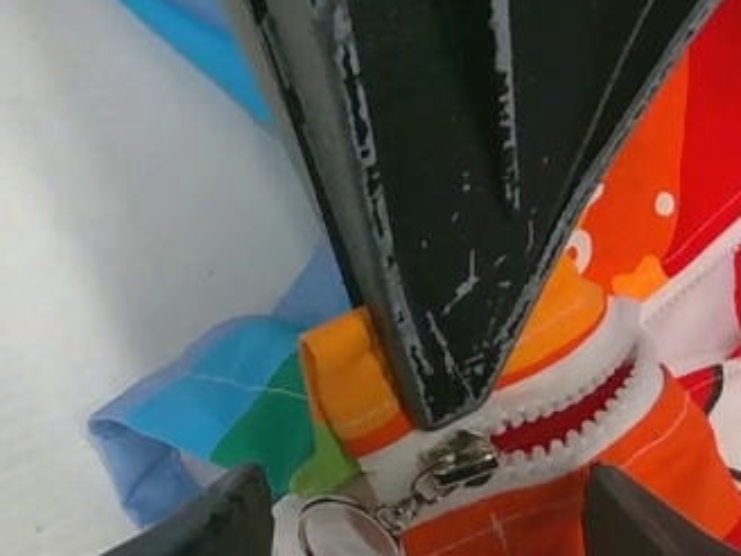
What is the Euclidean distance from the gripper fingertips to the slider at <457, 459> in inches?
0.3 in
